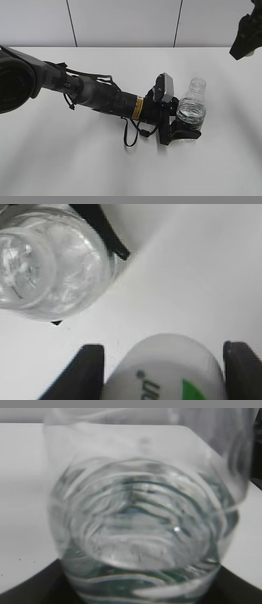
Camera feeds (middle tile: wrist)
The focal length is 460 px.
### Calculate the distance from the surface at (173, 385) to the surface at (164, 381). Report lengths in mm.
~2 millimeters

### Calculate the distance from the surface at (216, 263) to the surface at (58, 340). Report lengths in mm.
~131 millimeters

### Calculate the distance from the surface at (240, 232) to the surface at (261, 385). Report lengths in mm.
~253 millimeters

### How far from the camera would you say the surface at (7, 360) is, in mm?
The camera is 352 millimeters from the surface at (7, 360).

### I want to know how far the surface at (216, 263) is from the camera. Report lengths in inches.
The depth is 13.2 inches.

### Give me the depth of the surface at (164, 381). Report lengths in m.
The camera is 0.099 meters from the surface at (164, 381).

